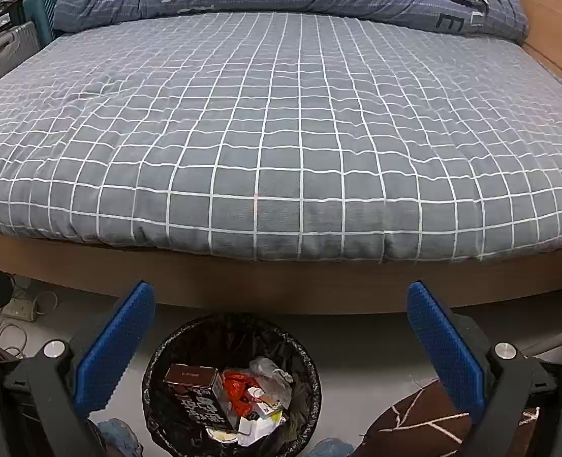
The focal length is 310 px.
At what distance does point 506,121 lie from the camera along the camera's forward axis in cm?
44.5

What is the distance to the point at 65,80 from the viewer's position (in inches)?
21.98

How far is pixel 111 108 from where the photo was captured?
1.468ft

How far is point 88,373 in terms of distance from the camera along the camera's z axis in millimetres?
69

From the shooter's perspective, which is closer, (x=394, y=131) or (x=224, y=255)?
(x=224, y=255)

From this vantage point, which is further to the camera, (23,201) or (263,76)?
(263,76)

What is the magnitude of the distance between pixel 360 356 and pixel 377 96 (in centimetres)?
58.9

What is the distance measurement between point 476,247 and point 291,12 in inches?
39.15

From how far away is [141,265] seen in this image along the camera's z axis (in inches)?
16.85

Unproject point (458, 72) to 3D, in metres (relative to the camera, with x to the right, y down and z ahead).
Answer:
(0.433, -0.368, 0.601)

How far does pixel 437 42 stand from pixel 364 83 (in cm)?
56.4

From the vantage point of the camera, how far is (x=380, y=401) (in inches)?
25.04

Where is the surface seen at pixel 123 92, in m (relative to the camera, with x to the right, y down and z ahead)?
(-0.294, -0.245, 0.489)

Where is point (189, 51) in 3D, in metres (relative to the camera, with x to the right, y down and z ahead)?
(-0.220, -0.414, 0.634)

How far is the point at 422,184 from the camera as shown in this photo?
0.351 metres

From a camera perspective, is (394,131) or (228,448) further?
(228,448)

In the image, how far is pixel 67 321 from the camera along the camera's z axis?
2.393ft

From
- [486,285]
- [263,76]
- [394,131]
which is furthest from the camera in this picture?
[263,76]

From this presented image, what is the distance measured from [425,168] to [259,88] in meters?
0.301

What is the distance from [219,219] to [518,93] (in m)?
0.755

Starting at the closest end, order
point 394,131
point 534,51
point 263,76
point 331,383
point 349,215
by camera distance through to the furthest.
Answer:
1. point 349,215
2. point 394,131
3. point 263,76
4. point 331,383
5. point 534,51

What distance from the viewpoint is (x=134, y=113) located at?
44.5 centimetres

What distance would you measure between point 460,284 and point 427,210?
0.204 meters
